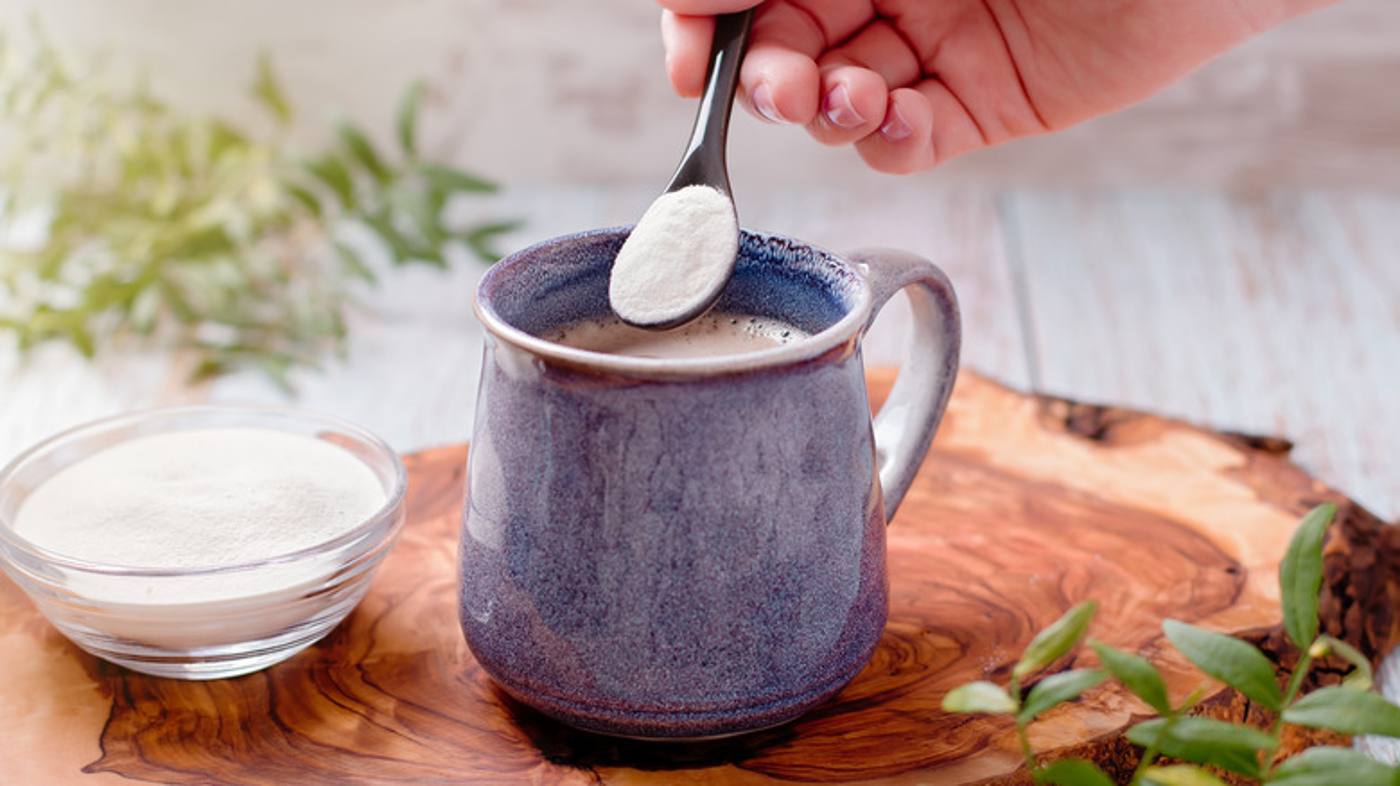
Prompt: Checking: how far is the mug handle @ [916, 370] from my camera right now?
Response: Its depth is about 49.5 cm.

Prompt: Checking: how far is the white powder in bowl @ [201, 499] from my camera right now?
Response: Its depth is about 48.4 cm.

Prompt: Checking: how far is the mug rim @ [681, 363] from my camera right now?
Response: Its depth is about 41.2 cm.

